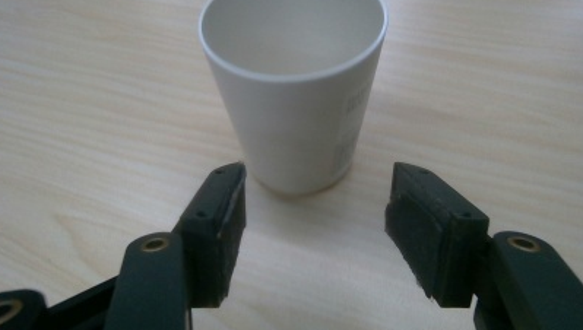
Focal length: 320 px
* **the white cup at [294, 83] or the spot at [395, 35] farther away:** The spot at [395, 35]
* **the spot at [234, 321] depth:** 16.0cm
* **viewer distance to the spot at [108, 72]:** 26.3cm
